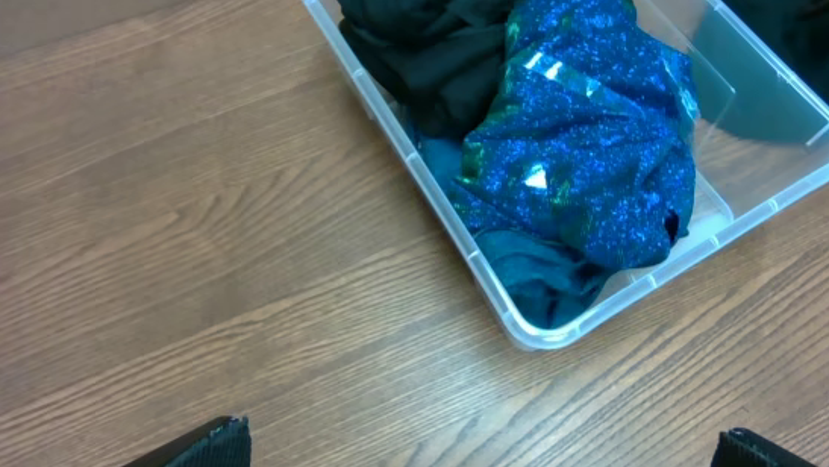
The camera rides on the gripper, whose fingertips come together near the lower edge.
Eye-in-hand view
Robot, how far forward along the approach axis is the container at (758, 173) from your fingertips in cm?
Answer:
32.9 centimeters.
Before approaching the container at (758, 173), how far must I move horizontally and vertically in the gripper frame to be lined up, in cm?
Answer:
Right: 22.7 centimeters, then down: 3.4 centimeters.
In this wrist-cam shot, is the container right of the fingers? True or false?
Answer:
True.
